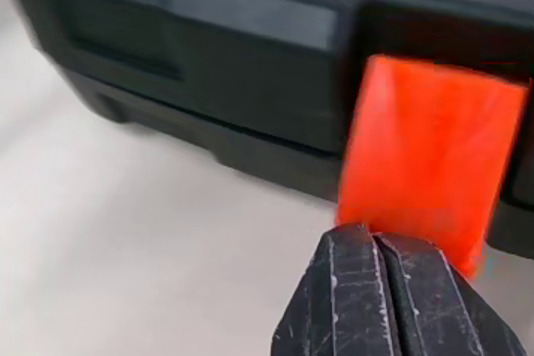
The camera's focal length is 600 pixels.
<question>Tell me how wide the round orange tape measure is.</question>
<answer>My estimate is 2.6 centimetres.</answer>
